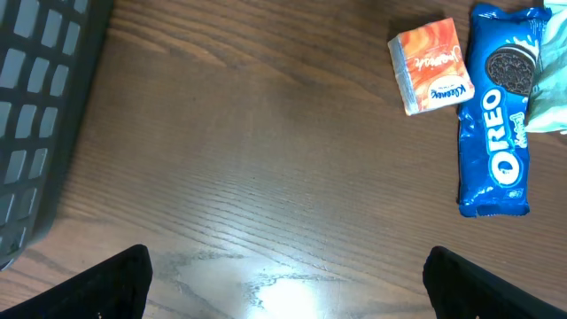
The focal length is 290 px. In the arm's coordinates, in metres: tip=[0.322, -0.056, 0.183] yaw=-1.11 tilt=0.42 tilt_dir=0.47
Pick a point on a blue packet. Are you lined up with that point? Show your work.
Blue packet: pixel (507, 32)
Going straight down, the gripper lands at: (286, 187)
Gap right in the picture ≈ 0.190 m
Gap up in the picture ≈ 0.141 m
Picture right, in the arm's axes = (cos(yaw), sin(yaw)) = (cos(-1.11), sin(-1.11)) = (0.445, -0.896)
Picture up, in the arm's axes = (-sin(yaw), cos(yaw)) = (0.896, 0.445)
Move = gap right * picture right + gap up * picture up = 0.190 * (0.445, -0.896) + 0.141 * (0.896, 0.445) = (0.211, -0.107) m
New position = tip + move = (0.322, -0.056) + (0.211, -0.107) = (0.533, -0.163) m
Distance to move = sqrt(0.211^2 + (-0.107)^2) = 0.237 m
Lined up (within 0.02 m)? 0.237 >= 0.02, so no
